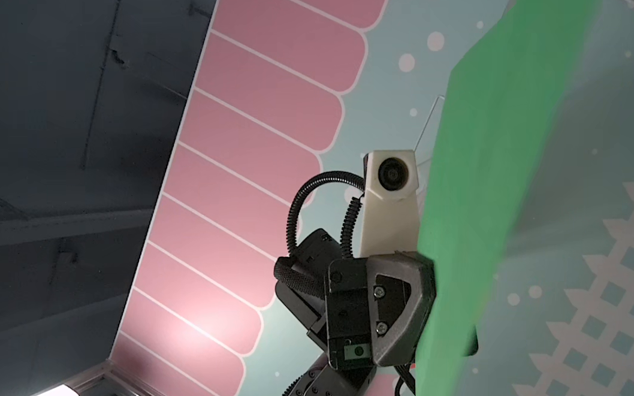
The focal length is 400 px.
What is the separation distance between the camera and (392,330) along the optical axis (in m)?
0.234

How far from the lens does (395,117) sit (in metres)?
0.701

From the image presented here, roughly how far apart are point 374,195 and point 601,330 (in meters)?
0.546

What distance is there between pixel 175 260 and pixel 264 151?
29.5 cm

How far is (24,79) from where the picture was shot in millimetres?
2460

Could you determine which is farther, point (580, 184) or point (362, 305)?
point (580, 184)

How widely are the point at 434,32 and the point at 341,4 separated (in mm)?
169

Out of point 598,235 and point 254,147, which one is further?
point 254,147

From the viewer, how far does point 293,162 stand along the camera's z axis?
2.582 ft

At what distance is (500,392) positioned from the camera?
0.631 metres

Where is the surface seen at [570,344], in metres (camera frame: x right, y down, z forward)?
(0.421, 0.226, 0.582)

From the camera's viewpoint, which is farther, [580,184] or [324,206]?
[324,206]

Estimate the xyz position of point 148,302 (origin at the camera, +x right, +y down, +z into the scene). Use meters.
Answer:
(-0.347, 0.214, 0.935)

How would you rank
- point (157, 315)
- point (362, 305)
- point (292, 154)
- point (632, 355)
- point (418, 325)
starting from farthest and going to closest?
1. point (157, 315)
2. point (292, 154)
3. point (632, 355)
4. point (362, 305)
5. point (418, 325)

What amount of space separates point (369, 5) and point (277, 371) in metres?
0.659

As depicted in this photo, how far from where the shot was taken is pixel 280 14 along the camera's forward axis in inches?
30.94

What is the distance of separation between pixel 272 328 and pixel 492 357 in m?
0.429

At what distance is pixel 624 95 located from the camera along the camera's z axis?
550 mm

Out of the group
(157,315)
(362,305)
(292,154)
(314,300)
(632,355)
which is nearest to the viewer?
(362,305)

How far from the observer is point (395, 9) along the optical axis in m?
0.697

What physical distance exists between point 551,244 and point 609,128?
0.188 metres

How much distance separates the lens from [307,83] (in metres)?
0.770

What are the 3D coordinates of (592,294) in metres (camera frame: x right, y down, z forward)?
(0.447, 0.143, 0.568)
